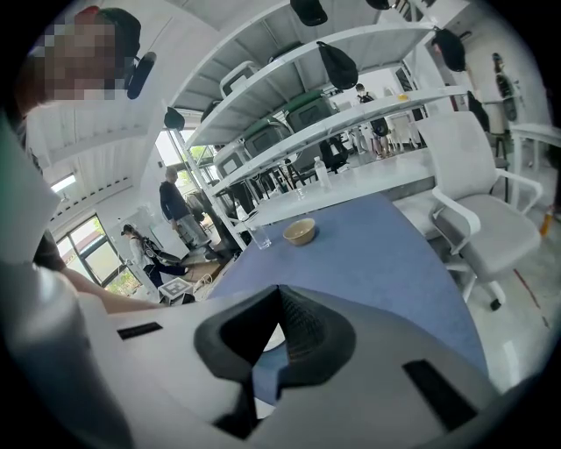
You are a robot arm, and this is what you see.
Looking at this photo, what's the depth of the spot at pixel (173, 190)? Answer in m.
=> The depth is 1.826 meters.
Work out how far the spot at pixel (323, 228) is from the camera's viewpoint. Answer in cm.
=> Somewhere near 45.7 centimeters.
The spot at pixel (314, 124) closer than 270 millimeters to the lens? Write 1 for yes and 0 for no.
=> 0
